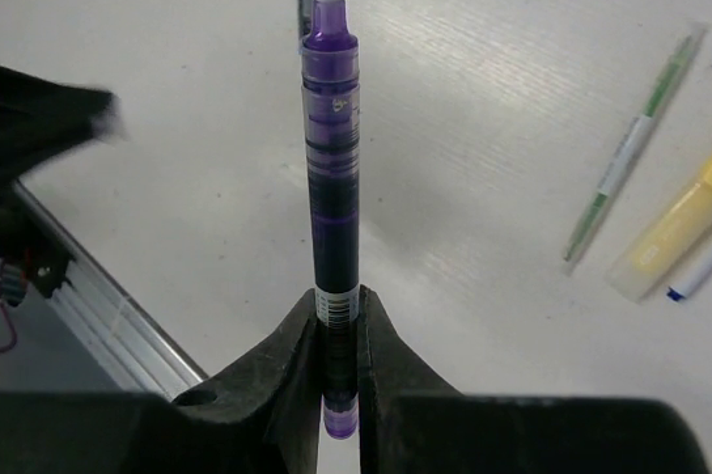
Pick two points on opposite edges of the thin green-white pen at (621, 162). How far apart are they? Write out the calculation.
True size ≈ 14.8 cm
Opposite edges: (566, 262), (700, 23)
Size in pixels = √((700 − 566)² + (262 − 23)²) = 274 px
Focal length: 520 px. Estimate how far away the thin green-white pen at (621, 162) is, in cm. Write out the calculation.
Depth = focal length × true size ÷ size in pixels = 520 × 14.8 ÷ 274 = 28.1 cm
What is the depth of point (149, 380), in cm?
52.6
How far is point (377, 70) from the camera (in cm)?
37.6
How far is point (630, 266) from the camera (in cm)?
29.2
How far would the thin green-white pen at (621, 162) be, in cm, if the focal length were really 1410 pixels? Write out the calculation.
Depth = focal length × true size ÷ size in pixels = 1410 × 14.8 ÷ 274 = 76.2 cm
